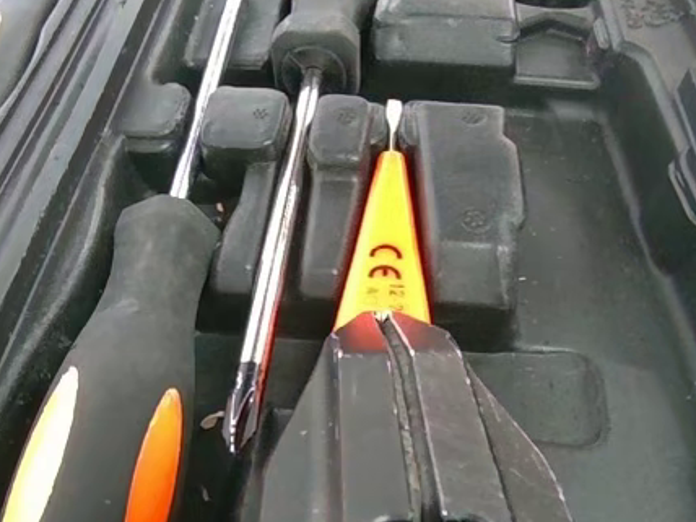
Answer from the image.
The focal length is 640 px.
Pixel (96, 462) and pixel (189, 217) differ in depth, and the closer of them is pixel (96, 462).
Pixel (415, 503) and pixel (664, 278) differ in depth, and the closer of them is pixel (415, 503).
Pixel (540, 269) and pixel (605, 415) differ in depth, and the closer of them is pixel (605, 415).
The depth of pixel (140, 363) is 10.0 cm.
